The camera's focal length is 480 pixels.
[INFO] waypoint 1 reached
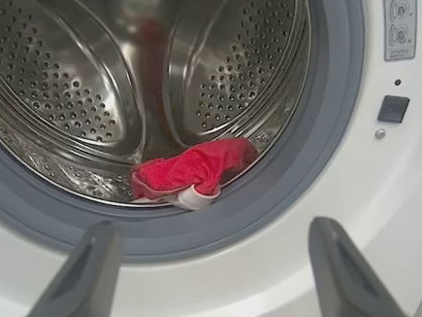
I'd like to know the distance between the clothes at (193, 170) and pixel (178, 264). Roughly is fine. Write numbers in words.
nine centimetres
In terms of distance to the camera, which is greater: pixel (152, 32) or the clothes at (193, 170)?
pixel (152, 32)
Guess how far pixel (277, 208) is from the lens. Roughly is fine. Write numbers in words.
forty-two centimetres
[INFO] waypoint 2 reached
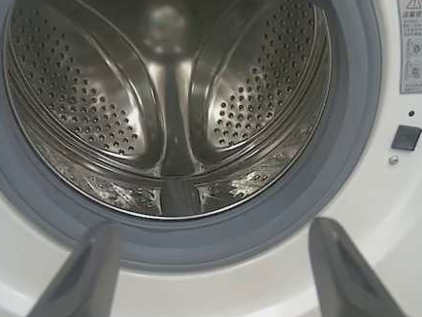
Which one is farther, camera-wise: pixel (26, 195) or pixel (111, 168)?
pixel (111, 168)
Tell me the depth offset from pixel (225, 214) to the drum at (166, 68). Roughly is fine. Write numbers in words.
twenty-seven centimetres
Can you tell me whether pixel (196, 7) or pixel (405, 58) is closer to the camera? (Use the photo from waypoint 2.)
pixel (405, 58)
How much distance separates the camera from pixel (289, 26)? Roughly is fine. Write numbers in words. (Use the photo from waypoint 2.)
seventy-one centimetres
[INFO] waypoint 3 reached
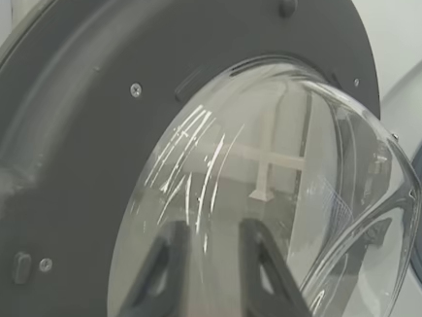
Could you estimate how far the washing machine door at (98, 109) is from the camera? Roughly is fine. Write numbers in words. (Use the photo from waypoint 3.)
twenty-five centimetres
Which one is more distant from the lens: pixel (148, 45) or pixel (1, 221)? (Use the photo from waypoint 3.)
pixel (148, 45)
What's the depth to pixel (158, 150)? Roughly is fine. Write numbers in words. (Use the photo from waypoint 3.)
twenty-eight centimetres
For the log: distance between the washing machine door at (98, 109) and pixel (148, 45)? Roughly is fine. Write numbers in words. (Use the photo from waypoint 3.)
five centimetres
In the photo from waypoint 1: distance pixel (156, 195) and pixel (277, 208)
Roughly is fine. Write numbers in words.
thirteen centimetres
